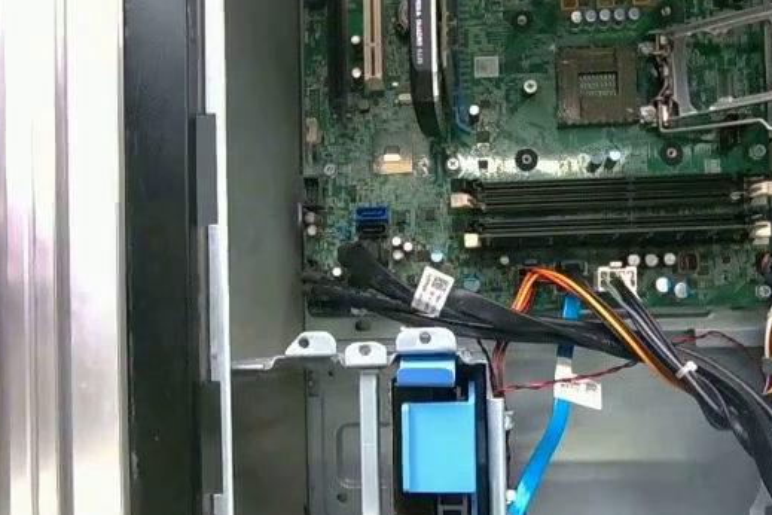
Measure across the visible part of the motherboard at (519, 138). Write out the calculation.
True size ≈ 24.0 cm
Opposite edges: (305, 138), (768, 138)
Size in pixels = 768 − 305 = 463 px
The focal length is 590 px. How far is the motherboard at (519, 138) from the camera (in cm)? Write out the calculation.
Distance from the camera = focal length × true size / size in pixels = 590 × 24.0 / 463 = 30.6 cm
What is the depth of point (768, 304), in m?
0.300
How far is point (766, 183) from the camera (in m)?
0.282
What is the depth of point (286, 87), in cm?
30.1
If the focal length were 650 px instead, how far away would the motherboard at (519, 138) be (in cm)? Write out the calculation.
Distance from the camera = focal length × true size / size in pixels = 650 × 24.0 / 463 = 33.7 cm
